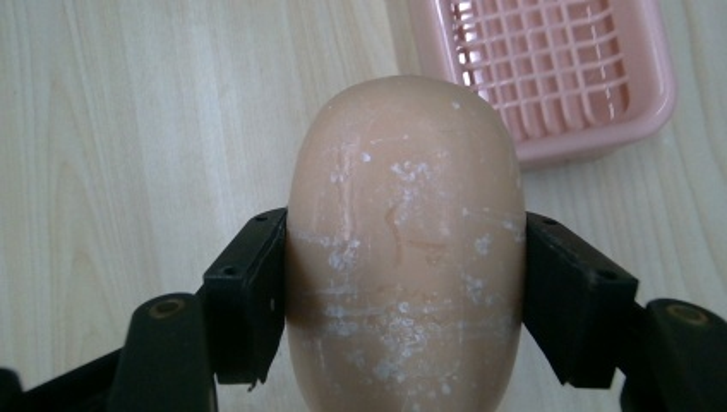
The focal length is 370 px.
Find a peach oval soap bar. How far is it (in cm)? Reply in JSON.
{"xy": [405, 249], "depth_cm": 7.2}
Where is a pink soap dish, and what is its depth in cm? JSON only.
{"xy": [561, 59], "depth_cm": 15.8}
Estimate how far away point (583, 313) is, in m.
0.07
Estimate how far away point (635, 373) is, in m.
0.06
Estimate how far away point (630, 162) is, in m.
0.17
